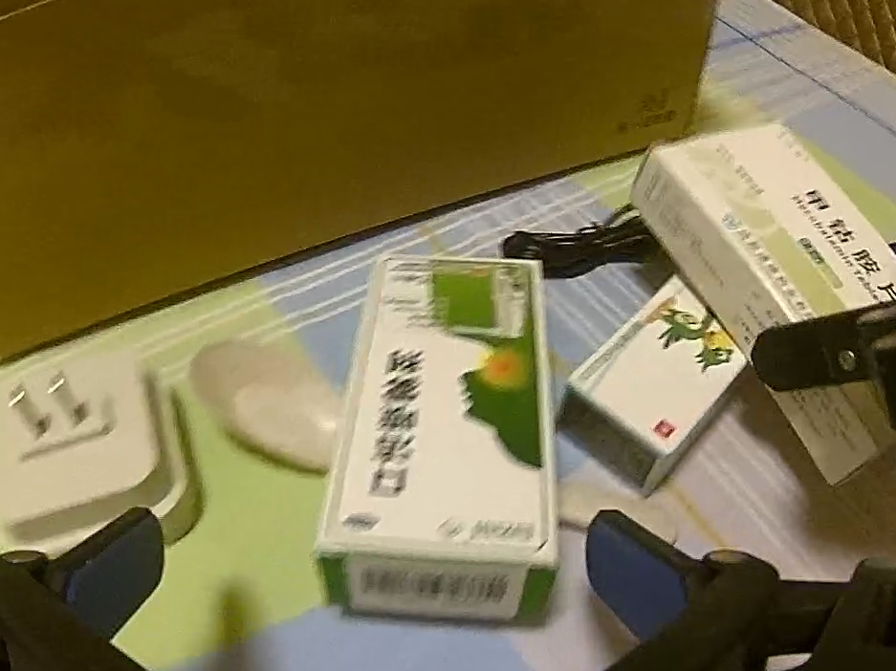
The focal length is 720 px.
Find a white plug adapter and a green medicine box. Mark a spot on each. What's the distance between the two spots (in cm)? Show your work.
White plug adapter: pixel (87, 447), depth ≈ 19.2 cm
Green medicine box: pixel (446, 433), depth ≈ 18.0 cm
Offset across the image ≈ 10.1 cm
Depth offset = 19.2 - 18.0 = 1.2 cm
Total distance = sqrt(offset across the image^2 + depth offset^2) = sqrt(10.1^2 + 1.2^2) = 10.2 cm
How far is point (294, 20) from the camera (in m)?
0.200
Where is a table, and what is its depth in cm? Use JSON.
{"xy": [853, 523], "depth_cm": 19.0}
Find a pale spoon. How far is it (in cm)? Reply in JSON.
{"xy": [269, 395], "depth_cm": 22.5}
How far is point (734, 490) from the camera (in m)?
0.203
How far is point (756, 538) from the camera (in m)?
0.191
